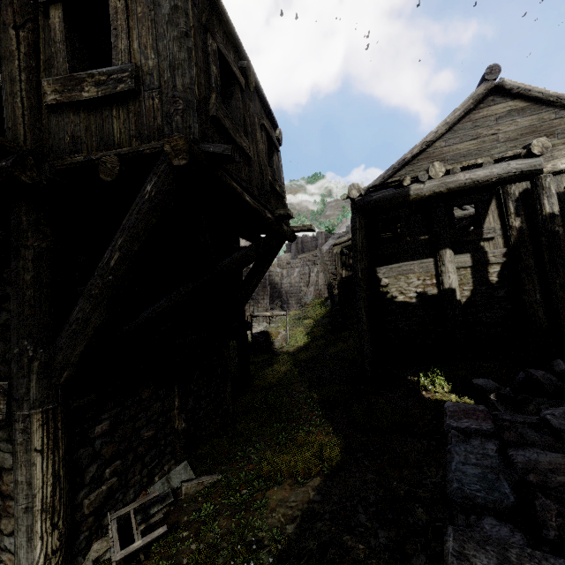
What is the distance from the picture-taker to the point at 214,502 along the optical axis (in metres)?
4.59

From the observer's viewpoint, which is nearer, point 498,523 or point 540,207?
point 498,523

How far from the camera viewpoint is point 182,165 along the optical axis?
2.96 metres

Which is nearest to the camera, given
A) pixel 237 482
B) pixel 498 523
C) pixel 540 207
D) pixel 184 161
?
pixel 498 523

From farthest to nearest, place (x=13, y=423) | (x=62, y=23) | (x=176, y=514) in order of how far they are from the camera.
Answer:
(x=176, y=514) → (x=62, y=23) → (x=13, y=423)

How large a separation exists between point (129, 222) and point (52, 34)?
9.08ft

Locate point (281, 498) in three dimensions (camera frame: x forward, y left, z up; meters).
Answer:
(4.41, 0.02, -3.37)

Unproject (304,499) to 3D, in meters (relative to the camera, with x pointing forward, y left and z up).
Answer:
(4.30, -0.33, -3.30)

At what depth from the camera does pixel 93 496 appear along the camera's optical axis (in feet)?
12.7

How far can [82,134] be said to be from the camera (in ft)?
11.5

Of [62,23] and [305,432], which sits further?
[305,432]

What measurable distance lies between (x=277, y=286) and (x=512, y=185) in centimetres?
2618

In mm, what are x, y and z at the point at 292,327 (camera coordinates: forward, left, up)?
(20078, -722, -3169)

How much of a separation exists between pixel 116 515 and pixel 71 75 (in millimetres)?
5690

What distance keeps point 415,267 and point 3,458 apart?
1044 cm

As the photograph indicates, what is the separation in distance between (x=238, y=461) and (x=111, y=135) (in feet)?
19.3

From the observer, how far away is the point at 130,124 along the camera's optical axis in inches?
132

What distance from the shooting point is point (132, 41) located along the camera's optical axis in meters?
3.35

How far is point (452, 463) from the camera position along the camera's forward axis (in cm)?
284

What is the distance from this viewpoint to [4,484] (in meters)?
3.38

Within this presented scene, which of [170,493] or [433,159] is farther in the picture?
[433,159]

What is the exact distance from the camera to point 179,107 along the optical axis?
3.10 m

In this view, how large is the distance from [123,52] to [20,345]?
368 cm
